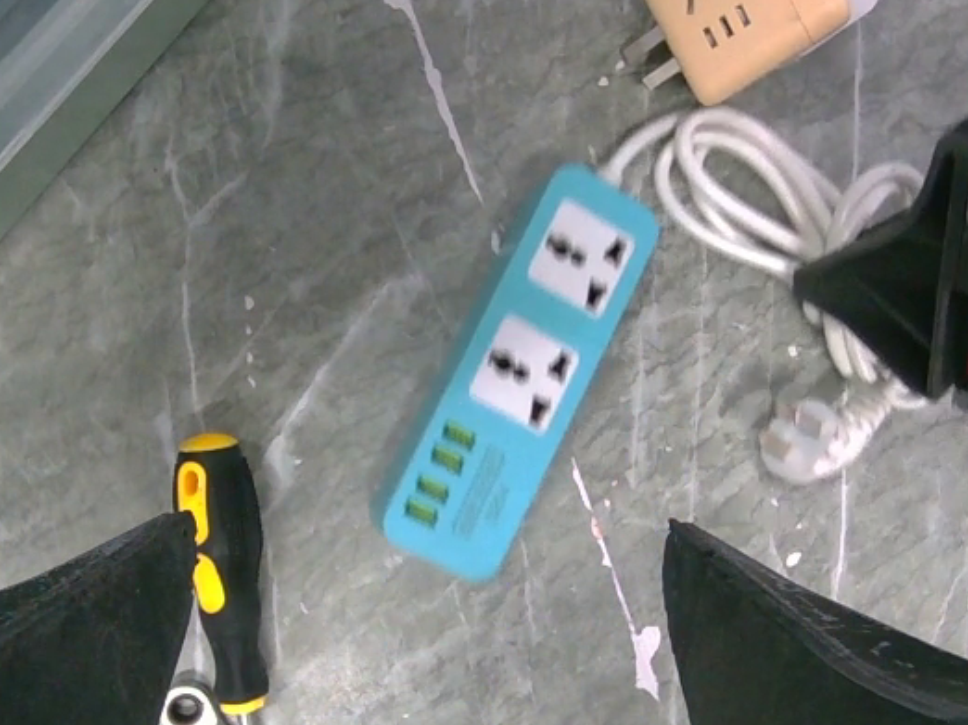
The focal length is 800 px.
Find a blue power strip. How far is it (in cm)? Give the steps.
Location: (475, 460)
Endpoints: (426, 558), (609, 185)
Size in the image = sqrt((609 - 426)**2 + (558 - 185)**2) = 415 px
True size ~ 16.0 cm
Depth = focal length * true size / size in the image = 800 * 16.0 / 415 = 30.8 cm
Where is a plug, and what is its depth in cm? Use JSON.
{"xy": [731, 30], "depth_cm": 30.4}
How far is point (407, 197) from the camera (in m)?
0.32
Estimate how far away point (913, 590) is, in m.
0.38
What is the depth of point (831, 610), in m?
0.10
